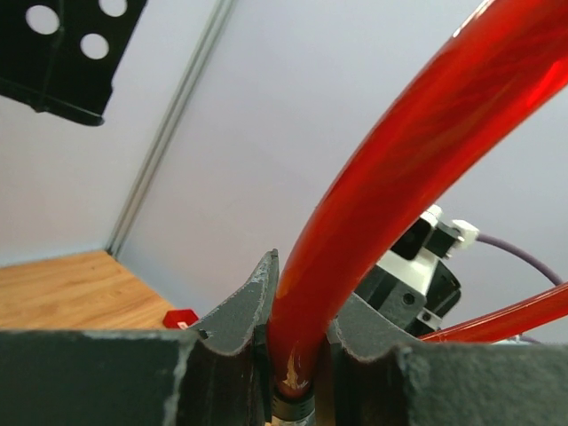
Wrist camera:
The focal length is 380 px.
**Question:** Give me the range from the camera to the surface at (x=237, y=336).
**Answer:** around 3.0 inches

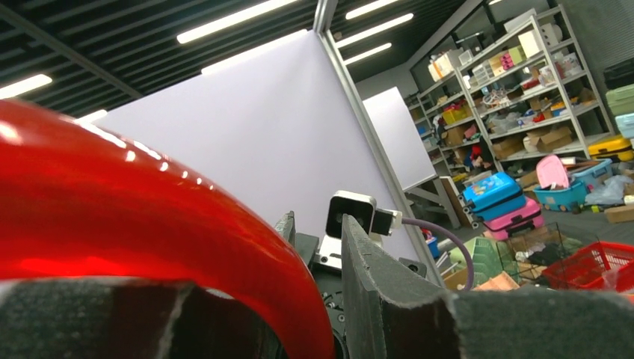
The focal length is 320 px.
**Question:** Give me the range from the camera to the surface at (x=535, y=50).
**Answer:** around 140.3 inches

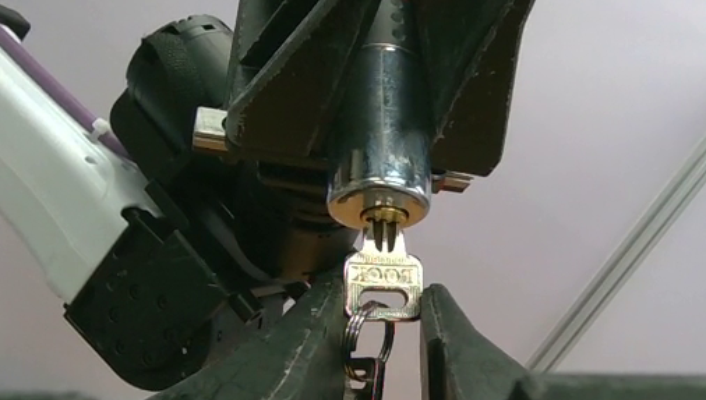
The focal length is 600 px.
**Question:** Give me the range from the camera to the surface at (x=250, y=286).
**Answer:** around 10.1 inches

